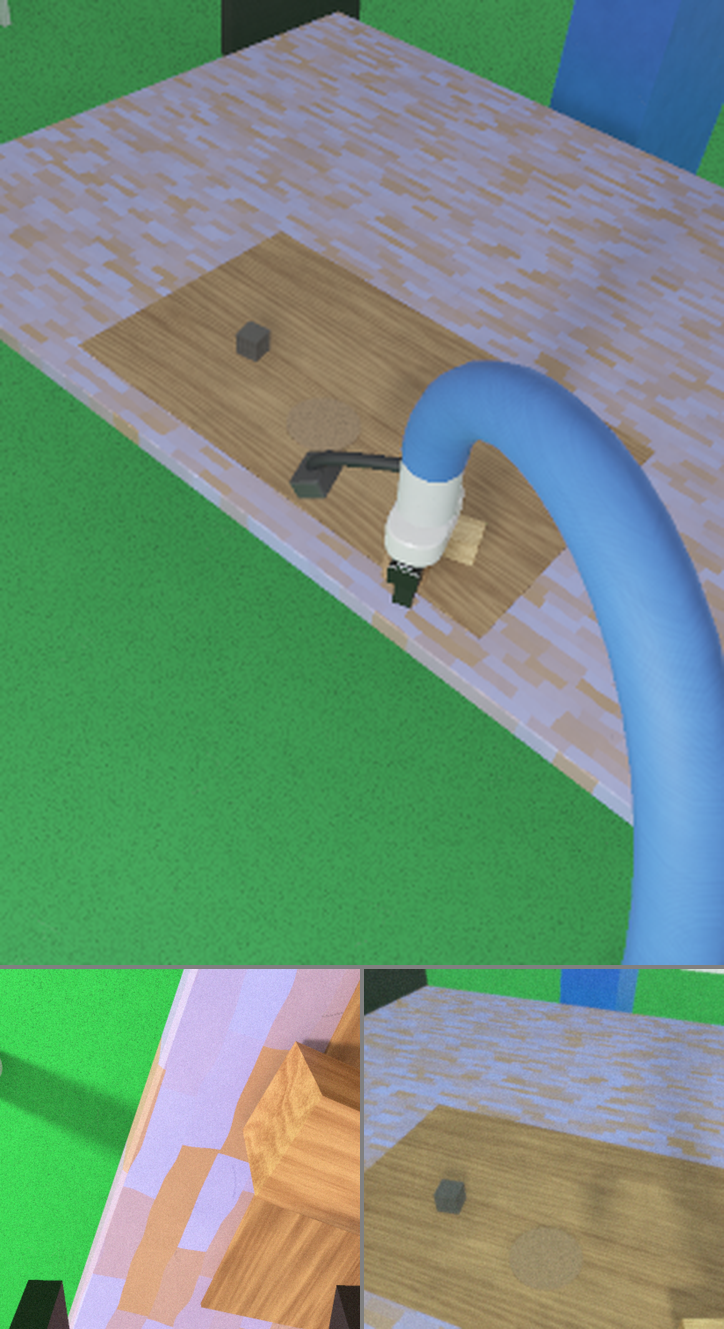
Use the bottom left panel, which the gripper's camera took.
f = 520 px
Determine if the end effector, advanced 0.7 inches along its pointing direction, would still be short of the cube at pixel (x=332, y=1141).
yep
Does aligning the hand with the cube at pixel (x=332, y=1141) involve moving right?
yep
